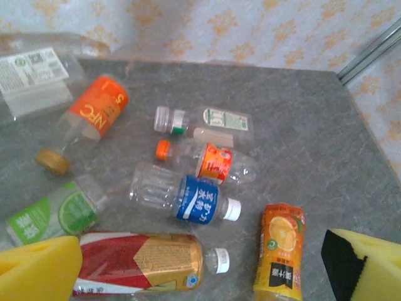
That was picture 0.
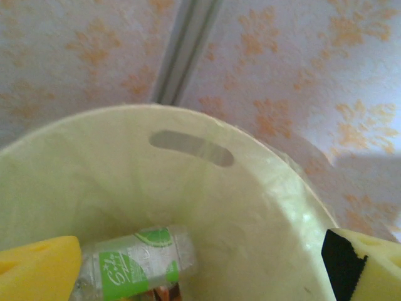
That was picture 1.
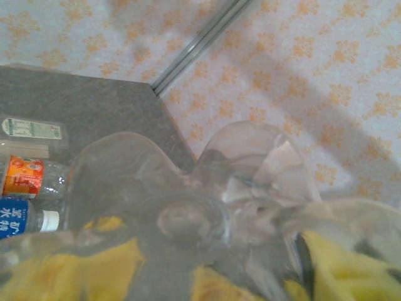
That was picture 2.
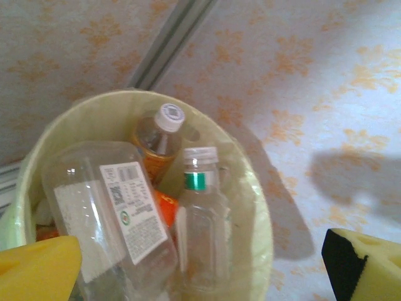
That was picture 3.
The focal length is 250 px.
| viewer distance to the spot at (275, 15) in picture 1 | 9.7 inches. |
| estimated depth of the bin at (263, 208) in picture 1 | 9.3 inches. |
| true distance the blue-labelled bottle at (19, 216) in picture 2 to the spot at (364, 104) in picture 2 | 25.8 inches. |
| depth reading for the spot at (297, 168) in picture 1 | 11.2 inches. |
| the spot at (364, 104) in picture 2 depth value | 21.0 inches. |
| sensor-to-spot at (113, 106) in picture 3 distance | 10.5 inches. |
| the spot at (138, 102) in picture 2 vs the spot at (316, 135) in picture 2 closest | The spot at (316, 135) in picture 2. |
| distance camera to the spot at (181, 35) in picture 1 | 11.8 inches. |
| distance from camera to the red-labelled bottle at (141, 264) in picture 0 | 10.5 inches. |
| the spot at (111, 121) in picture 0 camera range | 14.3 inches. |
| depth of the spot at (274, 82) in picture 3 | 13.2 inches. |
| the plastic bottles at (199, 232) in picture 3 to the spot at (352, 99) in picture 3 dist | 9.3 inches. |
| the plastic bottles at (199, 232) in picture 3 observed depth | 10.9 inches. |
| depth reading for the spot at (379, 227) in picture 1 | 9.5 inches. |
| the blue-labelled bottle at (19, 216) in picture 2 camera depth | 11.8 inches. |
